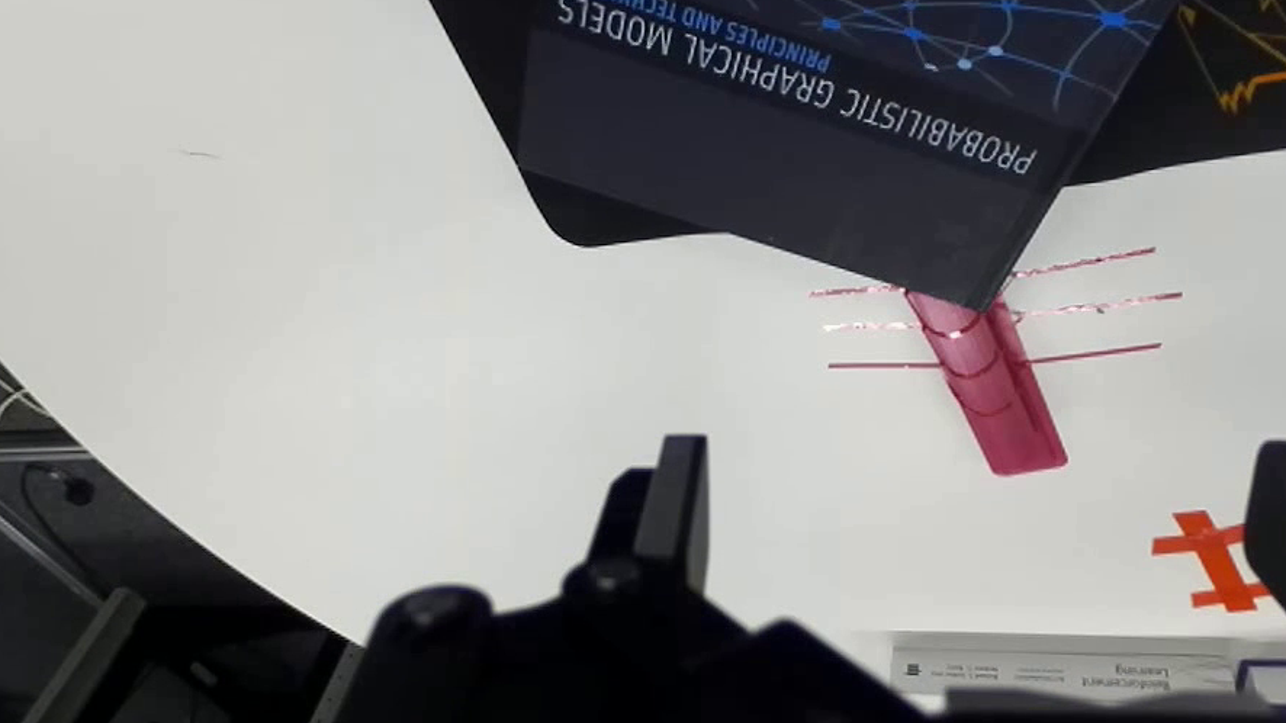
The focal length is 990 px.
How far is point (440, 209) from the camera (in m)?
0.503
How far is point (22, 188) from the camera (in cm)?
53.2
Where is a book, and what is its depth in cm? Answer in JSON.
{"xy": [794, 89], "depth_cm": 36.4}
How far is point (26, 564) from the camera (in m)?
2.445
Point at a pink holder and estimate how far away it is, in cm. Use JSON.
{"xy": [1005, 408], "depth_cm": 51.4}
